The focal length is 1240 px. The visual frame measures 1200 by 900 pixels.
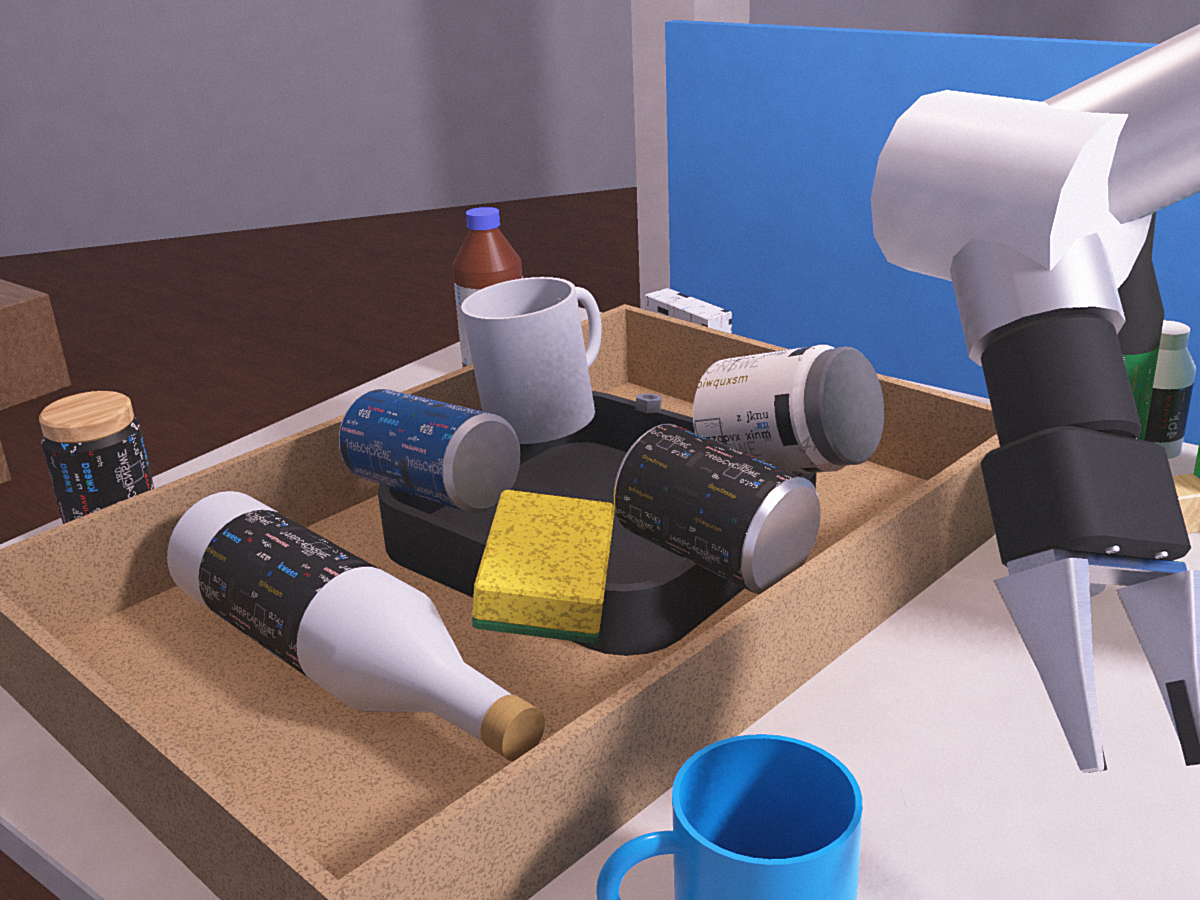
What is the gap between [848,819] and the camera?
21.61 inches

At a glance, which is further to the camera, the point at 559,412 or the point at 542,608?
the point at 559,412

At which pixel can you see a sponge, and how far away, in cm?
[544, 567], 70.6 cm

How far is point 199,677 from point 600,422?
39.1 cm

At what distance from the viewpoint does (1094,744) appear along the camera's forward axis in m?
0.454

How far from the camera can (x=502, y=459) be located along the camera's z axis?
0.811m

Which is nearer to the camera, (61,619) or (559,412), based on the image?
(61,619)

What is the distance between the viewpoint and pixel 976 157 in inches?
20.80

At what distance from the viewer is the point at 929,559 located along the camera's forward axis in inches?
31.96

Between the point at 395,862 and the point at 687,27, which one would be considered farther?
the point at 687,27

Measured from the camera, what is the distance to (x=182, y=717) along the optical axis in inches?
28.60

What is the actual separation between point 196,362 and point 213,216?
1.216 m

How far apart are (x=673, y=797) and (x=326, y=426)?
0.477 metres

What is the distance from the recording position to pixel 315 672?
0.703m

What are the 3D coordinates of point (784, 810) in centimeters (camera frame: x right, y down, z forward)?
(8.7, 17.0, 58.5)

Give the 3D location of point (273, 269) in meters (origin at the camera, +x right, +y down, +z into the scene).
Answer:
(-0.979, -0.541, 3.711)

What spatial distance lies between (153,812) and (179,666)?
0.511 ft

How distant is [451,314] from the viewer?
10.750ft
